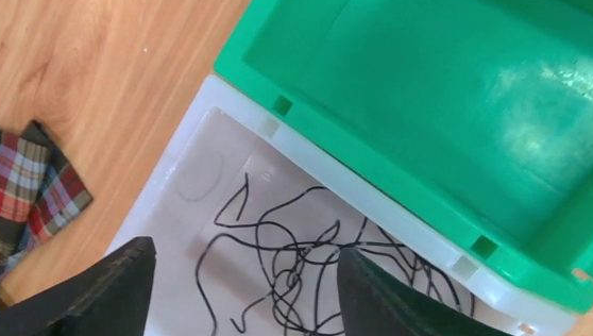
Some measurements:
Identify the one closer to the camera: the point at (307, 138) or the point at (439, 65). Should be the point at (307, 138).
Let me know the depth of the point at (501, 101). I need it in centimetres. Estimated at 23.3 cm.
Relative to the camera, is the point at (260, 211) farther off than the point at (143, 298)? True or false? True.
how far between the point at (275, 213) and the point at (143, 298)
I need it in centimetres. Straight line: 13.5 cm.
I need the actual distance from the point at (501, 101) to the point at (260, 211), not the on-screen one. I need it in centimetres. That's roughly 13.5 cm.
What is the distance between the camera and the point at (275, 213) (centimetres)? 26.2 cm from the camera.
